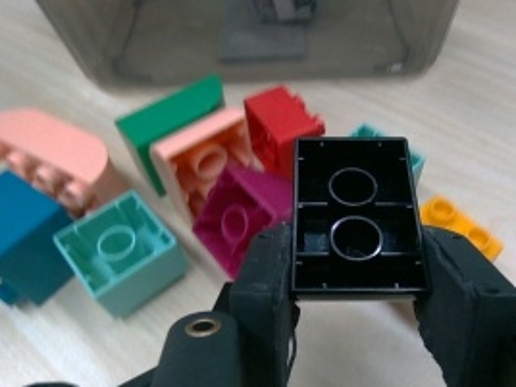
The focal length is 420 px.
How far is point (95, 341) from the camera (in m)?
0.147
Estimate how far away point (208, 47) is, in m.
0.204
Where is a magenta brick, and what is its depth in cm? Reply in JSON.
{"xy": [239, 220], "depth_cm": 15.7}
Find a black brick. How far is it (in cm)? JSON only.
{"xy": [355, 212], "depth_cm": 9.7}
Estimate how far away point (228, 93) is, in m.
0.224
